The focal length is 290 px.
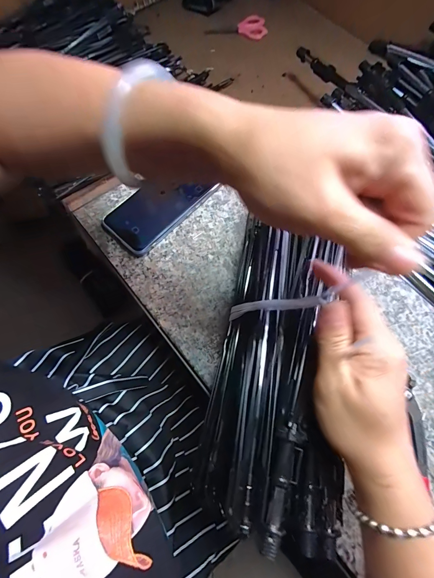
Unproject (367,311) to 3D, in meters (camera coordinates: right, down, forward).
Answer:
(0.093, 0.014, 0.181)

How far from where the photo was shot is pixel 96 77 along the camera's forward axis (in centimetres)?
16.9

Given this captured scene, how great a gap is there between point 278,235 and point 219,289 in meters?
0.106

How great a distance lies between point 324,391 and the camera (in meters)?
0.183

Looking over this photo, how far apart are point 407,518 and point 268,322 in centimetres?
14.5

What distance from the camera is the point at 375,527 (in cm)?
17.1

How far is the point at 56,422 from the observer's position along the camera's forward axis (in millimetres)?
209

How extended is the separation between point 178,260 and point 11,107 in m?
0.214

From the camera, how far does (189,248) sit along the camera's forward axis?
1.211 ft

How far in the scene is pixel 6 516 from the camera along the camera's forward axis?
145mm

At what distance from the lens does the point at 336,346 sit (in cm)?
18.4

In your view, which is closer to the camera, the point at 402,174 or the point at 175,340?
the point at 402,174

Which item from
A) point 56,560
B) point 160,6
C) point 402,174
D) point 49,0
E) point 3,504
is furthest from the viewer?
point 160,6

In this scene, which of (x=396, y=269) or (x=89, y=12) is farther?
(x=89, y=12)

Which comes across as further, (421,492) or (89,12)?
(89,12)

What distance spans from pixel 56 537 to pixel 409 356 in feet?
1.146

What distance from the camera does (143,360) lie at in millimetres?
458

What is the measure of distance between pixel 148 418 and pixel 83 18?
62.1cm

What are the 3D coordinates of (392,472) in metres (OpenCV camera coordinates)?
(0.104, 0.109, 0.173)

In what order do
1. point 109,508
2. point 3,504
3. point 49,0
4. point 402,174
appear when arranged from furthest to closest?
point 49,0
point 109,508
point 3,504
point 402,174

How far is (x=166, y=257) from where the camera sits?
365mm

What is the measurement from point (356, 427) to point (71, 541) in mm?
186

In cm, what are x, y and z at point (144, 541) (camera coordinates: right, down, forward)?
(-5.1, 17.6, 20.3)
